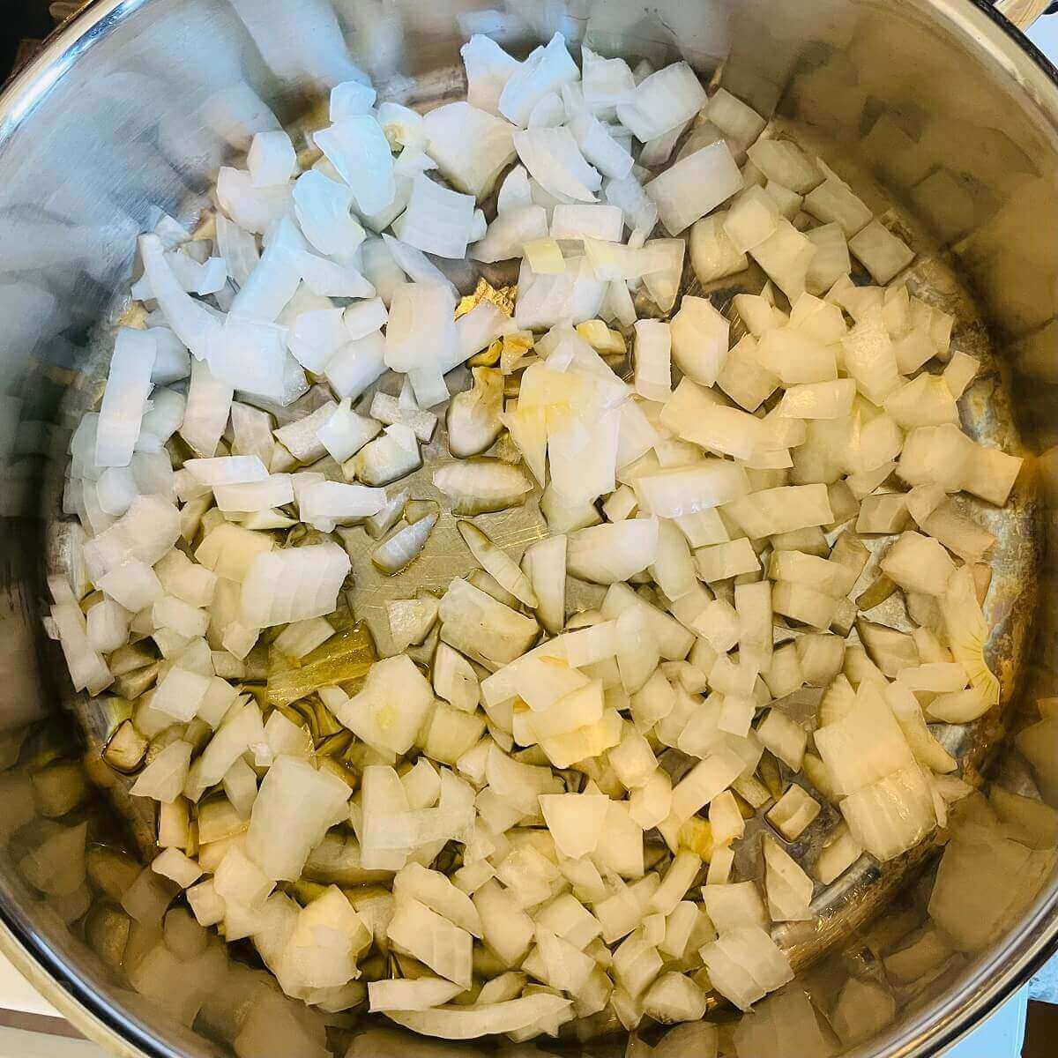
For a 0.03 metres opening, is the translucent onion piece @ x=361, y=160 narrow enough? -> Yep.
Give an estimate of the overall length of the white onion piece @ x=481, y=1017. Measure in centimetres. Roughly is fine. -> Approximately 4 centimetres.
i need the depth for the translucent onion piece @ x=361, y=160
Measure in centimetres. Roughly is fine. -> Approximately 27 centimetres.
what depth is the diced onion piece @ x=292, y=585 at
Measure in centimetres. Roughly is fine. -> Approximately 26 centimetres.
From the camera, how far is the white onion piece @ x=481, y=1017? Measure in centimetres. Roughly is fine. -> Approximately 25 centimetres.
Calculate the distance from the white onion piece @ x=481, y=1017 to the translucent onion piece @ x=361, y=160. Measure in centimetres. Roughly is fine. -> Approximately 18 centimetres.
